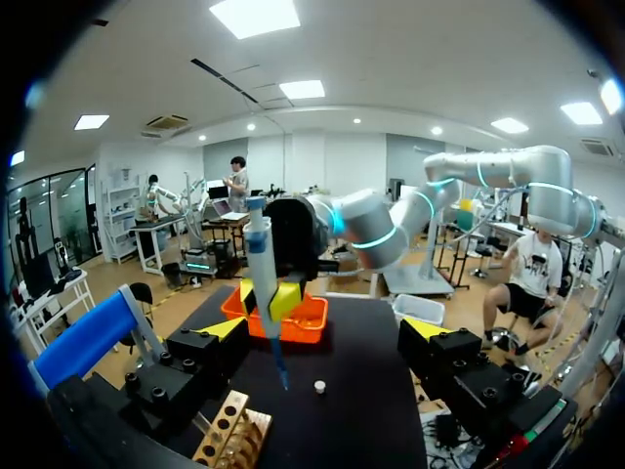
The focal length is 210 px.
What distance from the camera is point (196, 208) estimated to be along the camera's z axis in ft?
8.739

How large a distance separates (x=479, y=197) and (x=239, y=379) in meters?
6.098

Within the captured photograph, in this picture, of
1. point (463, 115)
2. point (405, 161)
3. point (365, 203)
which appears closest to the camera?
point (365, 203)

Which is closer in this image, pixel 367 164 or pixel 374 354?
pixel 374 354

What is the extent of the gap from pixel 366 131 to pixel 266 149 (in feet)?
8.824

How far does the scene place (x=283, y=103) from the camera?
299.4 centimetres

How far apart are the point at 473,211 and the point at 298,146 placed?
166.12 inches

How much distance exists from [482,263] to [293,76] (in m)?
4.261

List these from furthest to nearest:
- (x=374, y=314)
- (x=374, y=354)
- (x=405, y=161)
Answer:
(x=405, y=161), (x=374, y=314), (x=374, y=354)

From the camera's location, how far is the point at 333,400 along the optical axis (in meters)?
0.348

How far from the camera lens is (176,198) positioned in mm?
2206

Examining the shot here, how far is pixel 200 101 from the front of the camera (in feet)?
7.372

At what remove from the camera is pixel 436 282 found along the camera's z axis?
2180 millimetres

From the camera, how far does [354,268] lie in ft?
7.774

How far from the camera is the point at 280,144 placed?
498.8 centimetres

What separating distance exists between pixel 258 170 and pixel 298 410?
571.5 centimetres

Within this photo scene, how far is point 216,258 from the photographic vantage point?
2455 millimetres

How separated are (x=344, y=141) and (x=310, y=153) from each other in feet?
3.062

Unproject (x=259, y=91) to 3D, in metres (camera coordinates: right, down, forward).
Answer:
(-0.948, -2.302, 2.394)

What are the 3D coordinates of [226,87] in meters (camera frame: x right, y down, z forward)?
(-1.344, -2.192, 2.045)

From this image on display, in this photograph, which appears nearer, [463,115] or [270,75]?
[270,75]

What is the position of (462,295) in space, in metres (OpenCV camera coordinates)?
(1.704, 0.625, 2.053)

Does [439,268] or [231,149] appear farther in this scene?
[231,149]
